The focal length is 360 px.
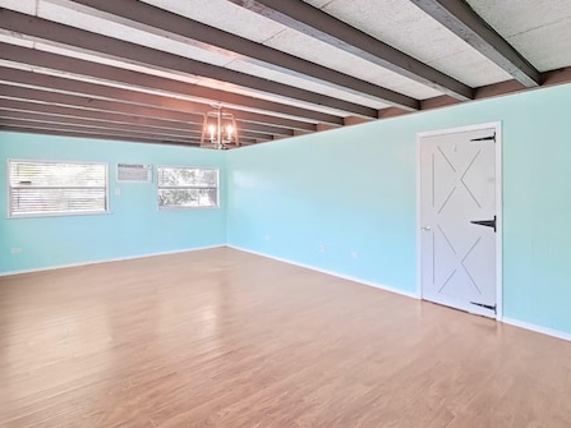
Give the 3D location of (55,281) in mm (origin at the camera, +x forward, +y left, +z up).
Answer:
(5715, 3296, -962)

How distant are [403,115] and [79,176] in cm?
564

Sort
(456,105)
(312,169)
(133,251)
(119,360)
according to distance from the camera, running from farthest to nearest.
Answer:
(133,251), (312,169), (456,105), (119,360)

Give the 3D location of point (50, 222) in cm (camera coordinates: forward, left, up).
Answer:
(651, 387, -12)

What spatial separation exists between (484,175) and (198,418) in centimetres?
336

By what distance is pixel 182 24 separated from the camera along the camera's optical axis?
7.28 ft

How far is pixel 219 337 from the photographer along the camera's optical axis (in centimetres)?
347

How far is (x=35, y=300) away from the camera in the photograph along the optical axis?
4.78 metres

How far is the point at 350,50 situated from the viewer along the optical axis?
2.29 m

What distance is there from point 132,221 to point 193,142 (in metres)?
1.91

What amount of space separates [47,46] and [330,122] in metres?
3.30

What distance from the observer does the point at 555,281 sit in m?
3.17

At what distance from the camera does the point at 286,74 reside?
300cm

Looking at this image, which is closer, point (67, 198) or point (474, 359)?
point (474, 359)

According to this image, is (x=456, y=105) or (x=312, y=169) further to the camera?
(x=312, y=169)

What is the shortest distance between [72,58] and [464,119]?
375 centimetres

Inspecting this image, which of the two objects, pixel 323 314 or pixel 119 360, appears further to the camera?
pixel 323 314

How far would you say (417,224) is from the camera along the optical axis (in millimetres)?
4323

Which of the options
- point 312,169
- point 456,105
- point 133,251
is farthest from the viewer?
point 133,251

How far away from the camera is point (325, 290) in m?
4.84

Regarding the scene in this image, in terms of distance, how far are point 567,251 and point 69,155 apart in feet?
23.9

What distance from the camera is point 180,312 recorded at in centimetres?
418

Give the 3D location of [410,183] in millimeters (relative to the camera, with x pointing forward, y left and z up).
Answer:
(4375, -1579, 388)
